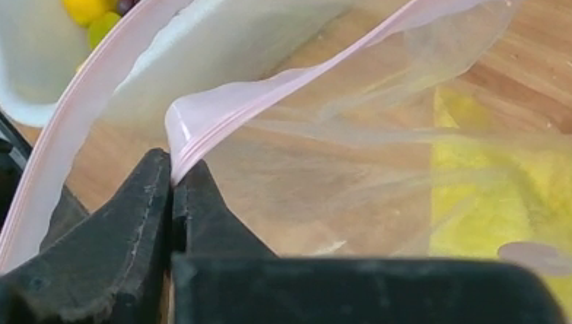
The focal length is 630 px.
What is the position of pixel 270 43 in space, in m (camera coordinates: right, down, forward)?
(-0.012, -0.086, 0.447)

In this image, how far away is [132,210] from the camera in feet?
0.34

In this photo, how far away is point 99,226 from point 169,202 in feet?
0.07

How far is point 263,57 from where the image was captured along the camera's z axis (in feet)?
1.51

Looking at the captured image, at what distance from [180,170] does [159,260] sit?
1.38 inches

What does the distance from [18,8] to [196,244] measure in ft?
1.57

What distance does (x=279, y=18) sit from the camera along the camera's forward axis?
16.76 inches

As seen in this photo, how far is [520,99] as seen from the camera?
16.28 inches

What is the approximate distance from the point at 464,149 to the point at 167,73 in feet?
0.63

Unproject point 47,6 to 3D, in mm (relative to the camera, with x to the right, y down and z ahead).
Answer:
(-214, -139, 531)

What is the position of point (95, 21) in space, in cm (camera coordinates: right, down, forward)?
(-17.3, -12.7, 54.3)

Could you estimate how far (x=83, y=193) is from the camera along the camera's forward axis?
1.829 feet

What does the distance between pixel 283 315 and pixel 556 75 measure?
0.41 m

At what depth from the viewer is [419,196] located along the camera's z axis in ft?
1.28

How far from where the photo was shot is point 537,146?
0.39m

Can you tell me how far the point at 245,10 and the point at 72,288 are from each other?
0.34 meters

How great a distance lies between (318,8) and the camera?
0.44 m

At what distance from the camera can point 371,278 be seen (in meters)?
0.04
